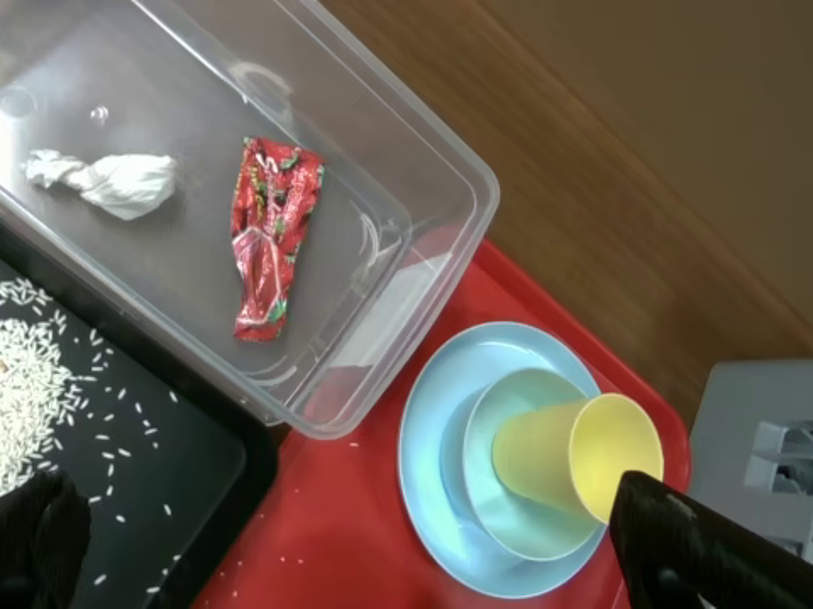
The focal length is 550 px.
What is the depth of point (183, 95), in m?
0.362
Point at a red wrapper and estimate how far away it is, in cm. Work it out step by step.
Position in the image: (278, 183)
Endpoints: (232, 234), (298, 249)
Size in pixels = sqrt((298 - 232)**2 + (249 - 234)**2) = 68 px
Actual size ~ 4.3 cm
Depth = focal length * actual size / size in pixels = 550 * 4.3 / 68 = 34.8 cm
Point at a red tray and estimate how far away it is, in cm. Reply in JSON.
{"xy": [327, 550], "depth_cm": 33.6}
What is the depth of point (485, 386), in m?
0.400
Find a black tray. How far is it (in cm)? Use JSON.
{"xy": [204, 474], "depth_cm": 31.8}
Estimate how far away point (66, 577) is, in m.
0.090
